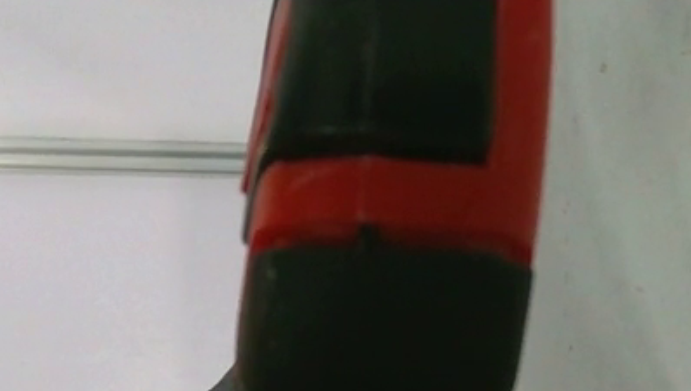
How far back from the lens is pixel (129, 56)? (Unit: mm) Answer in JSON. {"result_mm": 704}
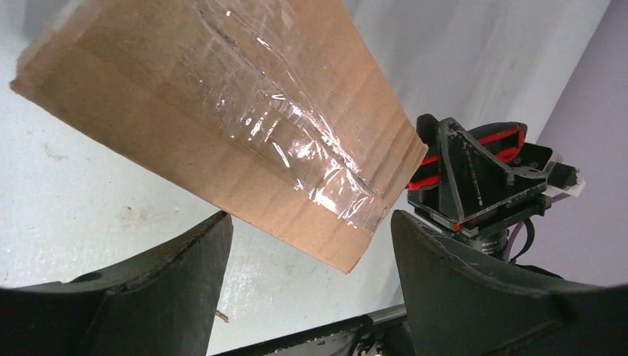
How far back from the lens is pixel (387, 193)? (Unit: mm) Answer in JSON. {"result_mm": 192}
